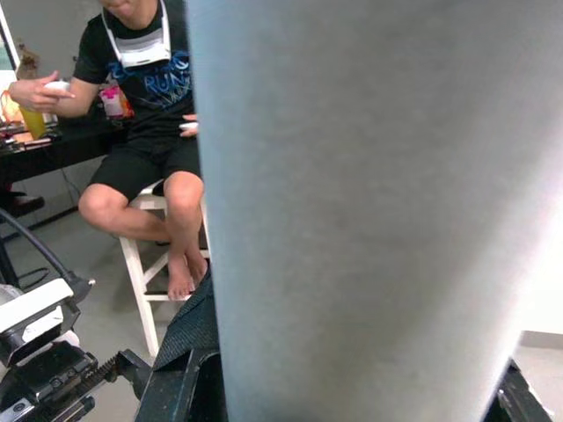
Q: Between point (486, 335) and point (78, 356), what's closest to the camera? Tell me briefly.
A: Point (486, 335) is closer.
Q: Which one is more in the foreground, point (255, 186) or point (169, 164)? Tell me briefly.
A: Point (255, 186) is closer to the camera.
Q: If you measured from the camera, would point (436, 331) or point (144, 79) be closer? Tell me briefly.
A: Pretty sure it's point (436, 331).
